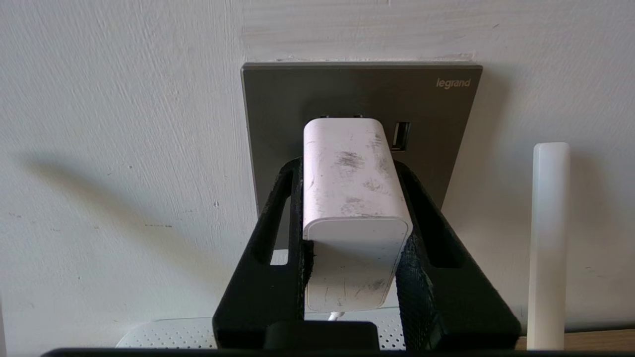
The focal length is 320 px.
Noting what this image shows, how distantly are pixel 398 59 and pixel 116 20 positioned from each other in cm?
10.0

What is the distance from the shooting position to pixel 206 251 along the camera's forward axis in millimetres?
169

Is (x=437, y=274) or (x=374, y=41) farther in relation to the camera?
(x=374, y=41)

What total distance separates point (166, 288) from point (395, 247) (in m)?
0.14

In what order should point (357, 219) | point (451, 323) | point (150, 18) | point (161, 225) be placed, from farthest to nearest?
point (161, 225), point (150, 18), point (357, 219), point (451, 323)

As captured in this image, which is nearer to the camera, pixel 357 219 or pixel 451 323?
pixel 451 323

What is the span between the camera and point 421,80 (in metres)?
0.12

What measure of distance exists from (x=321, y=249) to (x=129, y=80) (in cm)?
9.5

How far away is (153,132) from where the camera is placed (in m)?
0.13

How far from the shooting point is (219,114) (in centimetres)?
13.0

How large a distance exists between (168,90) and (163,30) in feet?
0.07

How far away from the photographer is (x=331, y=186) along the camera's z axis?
96mm

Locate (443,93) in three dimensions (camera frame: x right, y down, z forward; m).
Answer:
(0.049, -0.035, 0.124)

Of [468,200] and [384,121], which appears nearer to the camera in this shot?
[384,121]

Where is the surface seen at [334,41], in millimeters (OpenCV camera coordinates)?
(7, -52, 118)

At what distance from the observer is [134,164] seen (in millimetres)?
139

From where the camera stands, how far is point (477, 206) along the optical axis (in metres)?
0.17

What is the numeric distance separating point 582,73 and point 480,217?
0.08 meters

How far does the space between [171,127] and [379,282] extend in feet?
0.33

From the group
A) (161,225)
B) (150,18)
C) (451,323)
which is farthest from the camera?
(161,225)

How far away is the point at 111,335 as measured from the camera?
20.7 centimetres

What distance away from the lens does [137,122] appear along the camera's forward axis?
128 mm

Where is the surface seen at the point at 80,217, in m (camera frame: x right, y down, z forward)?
(-0.110, 0.015, 0.151)
